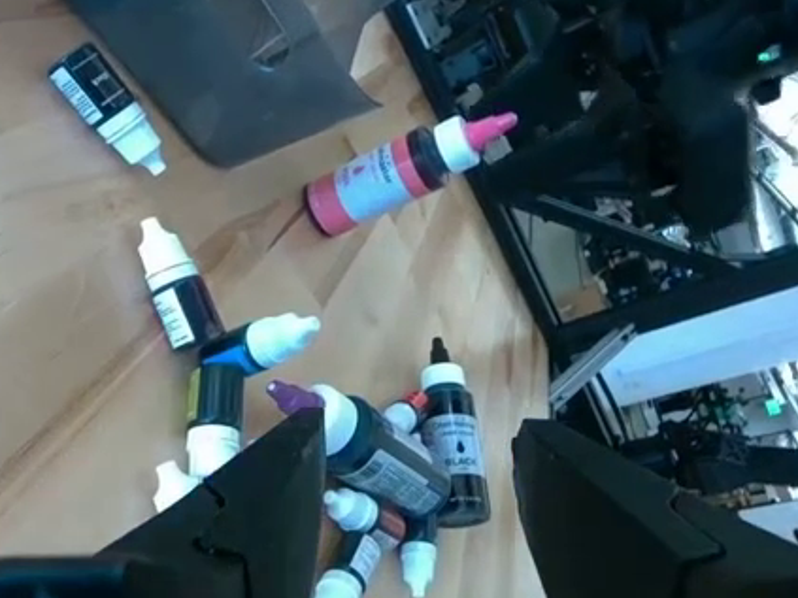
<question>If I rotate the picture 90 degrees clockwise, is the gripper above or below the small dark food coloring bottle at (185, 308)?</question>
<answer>below</answer>
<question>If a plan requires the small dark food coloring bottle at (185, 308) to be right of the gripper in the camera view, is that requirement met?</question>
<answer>no</answer>
